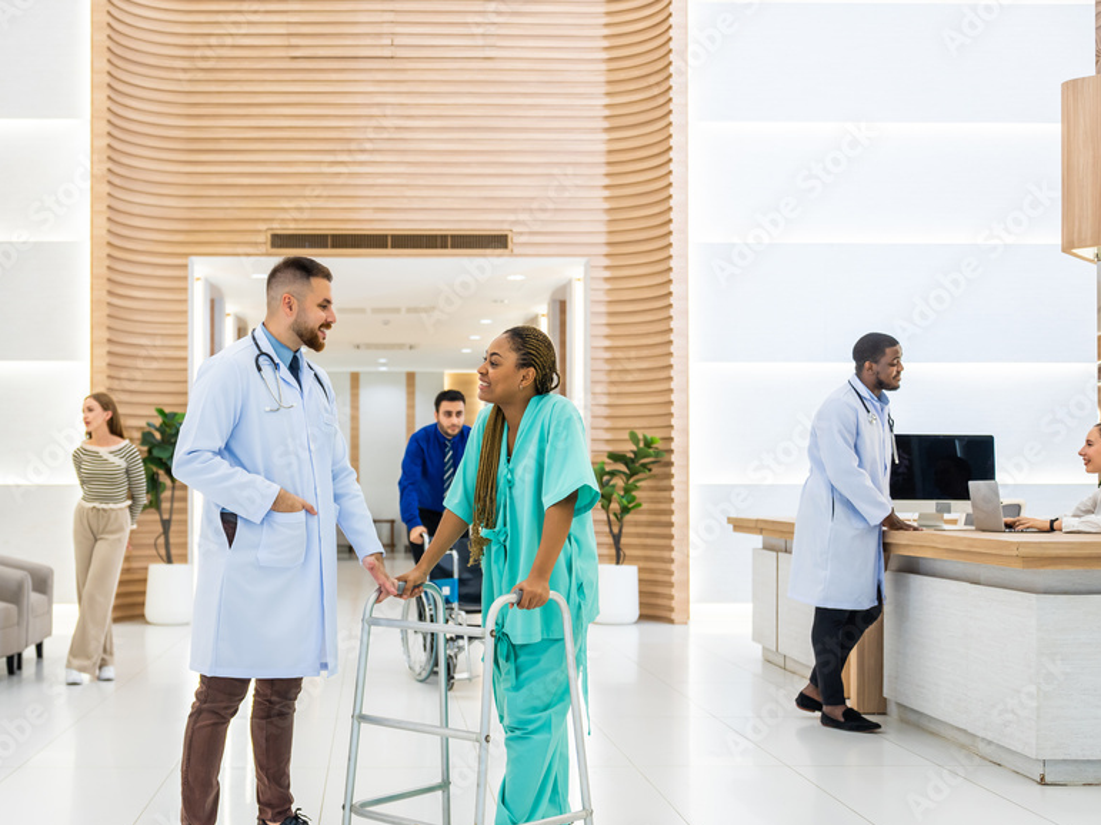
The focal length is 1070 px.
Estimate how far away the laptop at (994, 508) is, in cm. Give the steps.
Edges: (971, 505), (1019, 505)
True span ≈ 21.9 cm
Apparent span = 1019 - 971 = 48 px
Distance from the camera = focal length · true span / apparent span = 1070 · 21.9 / 48 = 488.2 cm
